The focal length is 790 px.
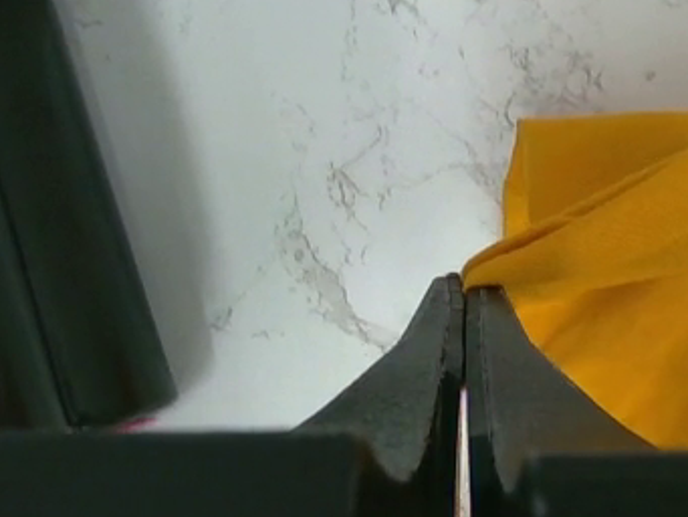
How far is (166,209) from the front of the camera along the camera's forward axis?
34.8 cm

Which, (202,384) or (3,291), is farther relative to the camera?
(202,384)

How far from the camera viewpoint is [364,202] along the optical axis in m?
0.316

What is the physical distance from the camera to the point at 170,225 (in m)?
0.347

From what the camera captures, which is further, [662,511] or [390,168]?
[390,168]

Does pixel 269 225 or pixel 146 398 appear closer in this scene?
pixel 146 398

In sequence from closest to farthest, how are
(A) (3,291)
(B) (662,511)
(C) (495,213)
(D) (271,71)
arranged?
(B) (662,511), (A) (3,291), (C) (495,213), (D) (271,71)

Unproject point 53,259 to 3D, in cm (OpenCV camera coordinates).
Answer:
(-10.0, 0.0, 29.7)

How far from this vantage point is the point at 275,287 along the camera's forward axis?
13.00 inches

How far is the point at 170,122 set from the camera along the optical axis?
1.140 ft

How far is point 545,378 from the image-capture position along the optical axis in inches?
3.65

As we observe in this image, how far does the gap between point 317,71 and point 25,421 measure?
6.41 inches

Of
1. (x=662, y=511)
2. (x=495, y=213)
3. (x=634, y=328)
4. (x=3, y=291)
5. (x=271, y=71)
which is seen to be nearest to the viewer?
(x=662, y=511)

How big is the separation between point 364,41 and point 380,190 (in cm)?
6.1

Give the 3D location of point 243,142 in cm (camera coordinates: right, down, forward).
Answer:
(-4.1, -4.8, 33.5)

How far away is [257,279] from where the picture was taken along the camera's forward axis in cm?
33.3

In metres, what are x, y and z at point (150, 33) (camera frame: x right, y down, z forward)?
(-0.082, -0.097, 0.351)

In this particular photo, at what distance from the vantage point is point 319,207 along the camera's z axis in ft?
1.060

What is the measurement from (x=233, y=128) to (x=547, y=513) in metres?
0.316

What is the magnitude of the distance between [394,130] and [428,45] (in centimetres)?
3.6

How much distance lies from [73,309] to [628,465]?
28.5 cm

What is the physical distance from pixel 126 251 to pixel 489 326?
24.3 centimetres

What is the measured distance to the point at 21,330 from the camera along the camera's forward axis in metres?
0.265
